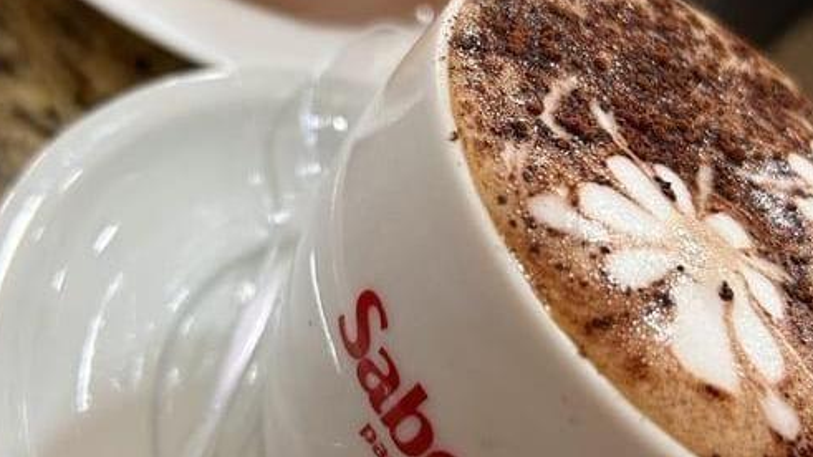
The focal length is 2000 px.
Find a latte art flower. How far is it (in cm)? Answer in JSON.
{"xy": [684, 270], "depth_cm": 25.2}
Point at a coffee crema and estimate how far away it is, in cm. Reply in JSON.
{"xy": [711, 239], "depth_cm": 25.8}
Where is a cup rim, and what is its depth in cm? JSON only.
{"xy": [626, 406], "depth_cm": 23.9}
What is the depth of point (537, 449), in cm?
24.3
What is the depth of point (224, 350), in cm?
30.7
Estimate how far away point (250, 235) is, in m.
0.326
